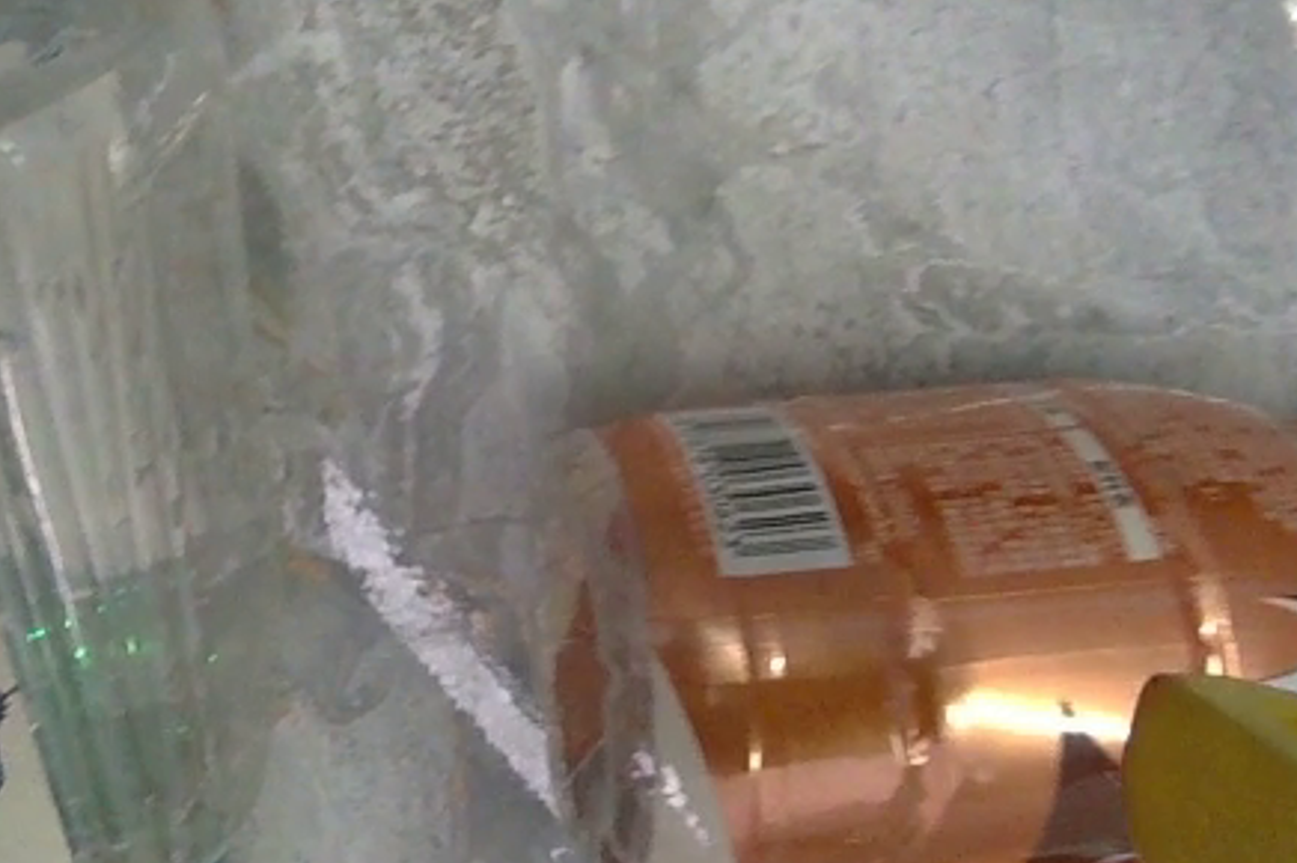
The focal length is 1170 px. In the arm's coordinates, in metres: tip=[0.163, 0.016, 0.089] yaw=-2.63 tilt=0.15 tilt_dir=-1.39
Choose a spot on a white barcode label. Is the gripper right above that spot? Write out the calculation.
White barcode label: at (763, 486)
Going straight down, the gripper lands at: (507, 380)
Error right in the picture ≈ 0.027 m
Error up in the picture ≈ 0.005 m (measured parallel to the ground, though from here the point appears below the landing spot)
Picture right, in the arm's axes = (cos(yaw), sin(yaw)) = (cos(-2.63), sin(-2.63)) = (-0.872, -0.490)
Picture up, in the arm's axes = (-sin(yaw), cos(yaw)) = (0.490, -0.872)
Move = error right × picture right + error up × picture up = 0.027 × (-0.872, -0.490) + 0.005 × (0.490, -0.872) = (-0.021, -0.018) m
Target = tip + move = (0.163, 0.016) + (-0.021, -0.018) = (0.142, -0.002) m
Length of the move = √((-0.021)² + (-0.018)²) = 0.028 m
Lined up (within 0.02 m)? 0.028 ≥ 0.02, so no
